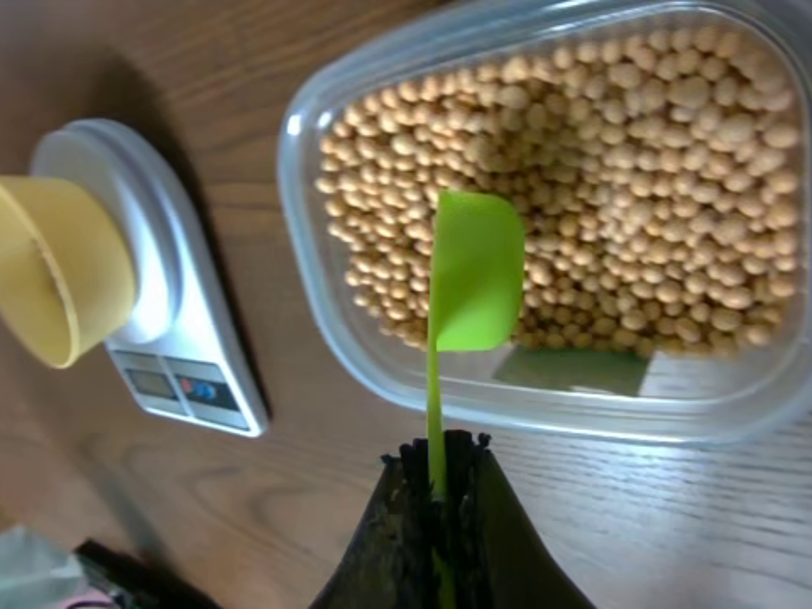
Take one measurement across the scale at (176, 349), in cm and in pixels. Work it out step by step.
Real size ≈ 22.0 cm
Edge pixels: (82, 120), (214, 428)
Apparent size = sqrt((214 - 82)^2 + (428 - 120)^2) = 335 px
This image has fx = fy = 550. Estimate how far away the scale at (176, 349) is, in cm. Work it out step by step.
Distance = focal length * real size / apparent size = 550 * 22.0 / 335 = 36.1 cm
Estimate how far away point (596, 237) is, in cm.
17.0
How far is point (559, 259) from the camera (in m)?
0.177
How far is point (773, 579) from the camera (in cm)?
22.2
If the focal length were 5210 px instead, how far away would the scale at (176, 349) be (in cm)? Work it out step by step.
Distance = focal length * real size / apparent size = 5210 * 22.0 / 335 = 342.1 cm
